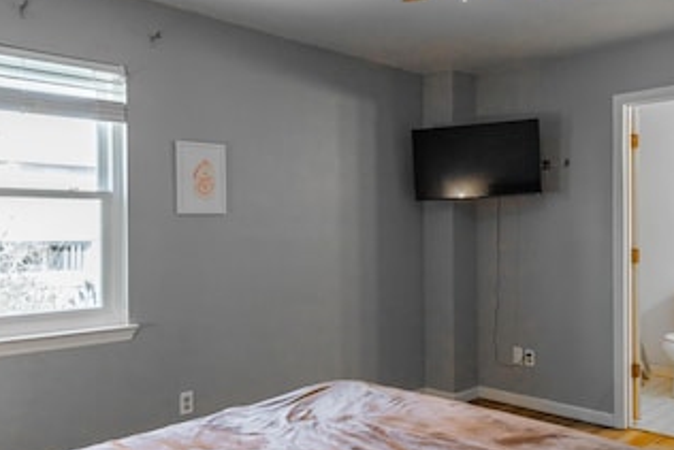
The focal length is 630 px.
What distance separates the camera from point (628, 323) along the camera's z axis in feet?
12.9

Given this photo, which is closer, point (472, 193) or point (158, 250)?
point (158, 250)

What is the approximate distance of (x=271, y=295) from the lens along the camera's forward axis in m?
3.82

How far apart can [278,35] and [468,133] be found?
145cm

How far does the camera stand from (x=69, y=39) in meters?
3.10

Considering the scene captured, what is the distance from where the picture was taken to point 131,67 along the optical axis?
3.29 metres

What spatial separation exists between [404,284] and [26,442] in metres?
2.57

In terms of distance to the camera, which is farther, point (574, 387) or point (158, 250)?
point (574, 387)

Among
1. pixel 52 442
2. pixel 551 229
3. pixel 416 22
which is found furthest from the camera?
pixel 551 229

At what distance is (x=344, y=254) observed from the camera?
4.22m

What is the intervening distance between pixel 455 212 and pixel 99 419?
107 inches

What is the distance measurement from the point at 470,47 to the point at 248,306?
7.11ft

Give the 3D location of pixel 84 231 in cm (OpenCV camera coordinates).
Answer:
(-122, 4, 319)

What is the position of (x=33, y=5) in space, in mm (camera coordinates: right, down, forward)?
(-1352, -979, 3004)

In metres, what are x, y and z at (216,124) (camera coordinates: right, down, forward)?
(-0.66, -0.55, 3.60)

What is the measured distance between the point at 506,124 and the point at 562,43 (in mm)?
614

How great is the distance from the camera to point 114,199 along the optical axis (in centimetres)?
325

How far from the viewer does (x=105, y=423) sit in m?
3.13

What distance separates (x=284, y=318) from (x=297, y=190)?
795 millimetres

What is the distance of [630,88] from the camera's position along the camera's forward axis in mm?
3877

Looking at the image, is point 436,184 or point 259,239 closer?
point 259,239

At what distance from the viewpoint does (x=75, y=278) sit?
316 cm

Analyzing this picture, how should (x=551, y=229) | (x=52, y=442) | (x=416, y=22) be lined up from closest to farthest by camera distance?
(x=52, y=442) < (x=416, y=22) < (x=551, y=229)
